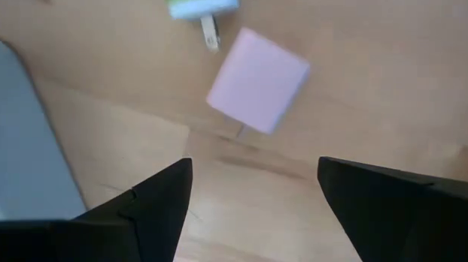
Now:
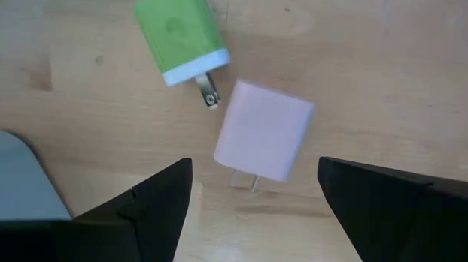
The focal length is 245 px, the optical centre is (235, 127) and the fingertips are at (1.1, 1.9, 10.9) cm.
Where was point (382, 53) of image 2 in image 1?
[381, 31]
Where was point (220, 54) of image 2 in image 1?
out of view
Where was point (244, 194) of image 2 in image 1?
[228, 143]
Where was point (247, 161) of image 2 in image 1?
[238, 107]
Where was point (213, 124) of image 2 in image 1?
[210, 67]
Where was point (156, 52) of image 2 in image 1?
out of view
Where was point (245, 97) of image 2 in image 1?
[247, 49]
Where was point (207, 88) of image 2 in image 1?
[210, 30]
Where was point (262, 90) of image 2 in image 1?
[264, 43]
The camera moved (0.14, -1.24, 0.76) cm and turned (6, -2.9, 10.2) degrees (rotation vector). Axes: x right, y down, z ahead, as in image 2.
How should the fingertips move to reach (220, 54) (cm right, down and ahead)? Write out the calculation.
Same point in image 1: out of view, so can't triangulate
Estimated depth ≈ 10.8 cm
Right of the camera = (x - centre x) × depth / focal length = (220 - 235) × 10.8 / 245 = -0.7 cm
Down from the camera = (y - centre y) × depth / focal length = (54 - 127) × 10.8 / 245 = -3.2 cm
From the fingertips = (right, down, depth) - fingertips = (-0.7, -3.2, 10.8) - (1.1, 1.9, 10.9) = (-1.8, -5.1, -0.1) cm
Between the fingers? no
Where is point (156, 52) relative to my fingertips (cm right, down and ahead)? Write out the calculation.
Same point in image 1: out of view, so can't triangulate
Estimated depth ≈ 10.9 cm
Right of the camera = (x - centre x) × depth / focal length = (156 - 235) × 10.9 / 245 = -3.5 cm
Down from the camera = (y - centre y) × depth / focal length = (52 - 127) × 10.9 / 245 = -3.3 cm
From the fingertips = (right, down, depth) - fingertips = (-3.5, -3.3, 10.9) - (1.1, 1.9, 10.9) = (-4.6, -5.2, 0.0) cm
Between the fingers? no
